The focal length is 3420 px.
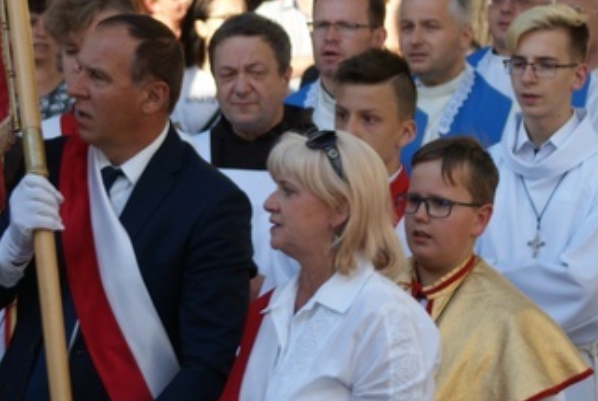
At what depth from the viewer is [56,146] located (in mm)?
8222

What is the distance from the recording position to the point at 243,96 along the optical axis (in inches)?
405

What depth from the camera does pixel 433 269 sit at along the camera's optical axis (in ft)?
27.6

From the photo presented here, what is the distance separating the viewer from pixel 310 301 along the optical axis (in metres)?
7.37

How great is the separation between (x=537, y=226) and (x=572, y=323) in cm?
48

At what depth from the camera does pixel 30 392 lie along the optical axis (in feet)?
25.4

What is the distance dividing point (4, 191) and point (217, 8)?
134 inches

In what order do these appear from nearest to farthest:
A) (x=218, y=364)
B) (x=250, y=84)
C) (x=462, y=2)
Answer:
(x=218, y=364) → (x=250, y=84) → (x=462, y=2)

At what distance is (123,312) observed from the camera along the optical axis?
25.3 feet

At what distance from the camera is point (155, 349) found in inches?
303

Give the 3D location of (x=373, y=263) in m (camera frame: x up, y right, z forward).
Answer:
(-0.14, 0.16, 7.35)

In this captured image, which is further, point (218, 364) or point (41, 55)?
point (41, 55)

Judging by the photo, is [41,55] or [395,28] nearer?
[41,55]

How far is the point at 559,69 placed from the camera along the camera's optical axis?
10029 millimetres

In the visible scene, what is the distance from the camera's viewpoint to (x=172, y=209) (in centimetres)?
772

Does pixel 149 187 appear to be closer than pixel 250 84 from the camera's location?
Yes

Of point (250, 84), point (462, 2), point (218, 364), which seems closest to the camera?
point (218, 364)

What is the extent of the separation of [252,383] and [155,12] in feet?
19.4

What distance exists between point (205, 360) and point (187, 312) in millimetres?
140

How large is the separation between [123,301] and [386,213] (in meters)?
0.67

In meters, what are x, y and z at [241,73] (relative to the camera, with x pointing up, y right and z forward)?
(0.38, -0.17, 10.26)

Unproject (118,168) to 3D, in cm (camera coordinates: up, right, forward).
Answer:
(7, -42, 787)

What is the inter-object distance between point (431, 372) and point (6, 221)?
1.22 meters
